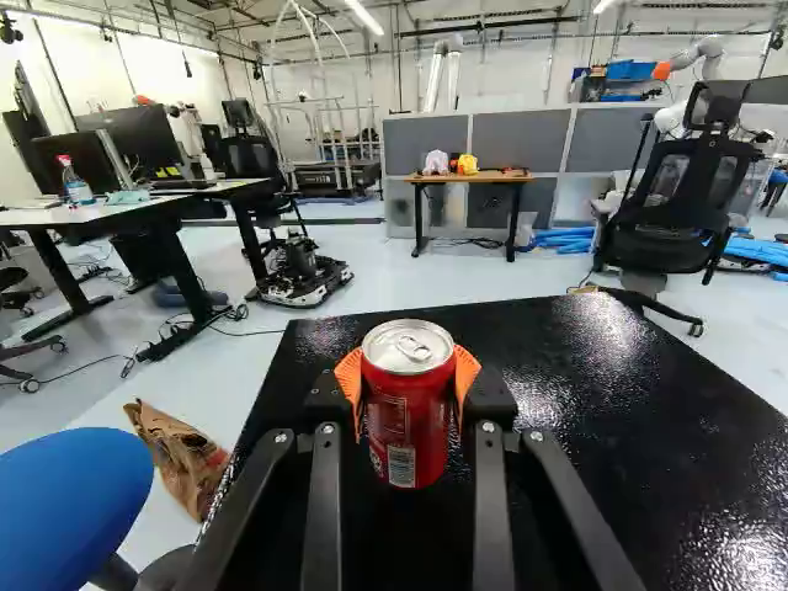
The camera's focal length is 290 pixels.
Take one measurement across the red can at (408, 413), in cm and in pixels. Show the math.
Physical size ≈ 10.8 cm
Edges: (408, 319), (408, 486)
Size in pixels = 486 − 319 = 167 px
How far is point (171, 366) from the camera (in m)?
1.581
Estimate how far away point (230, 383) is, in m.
1.445
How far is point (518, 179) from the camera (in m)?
2.301
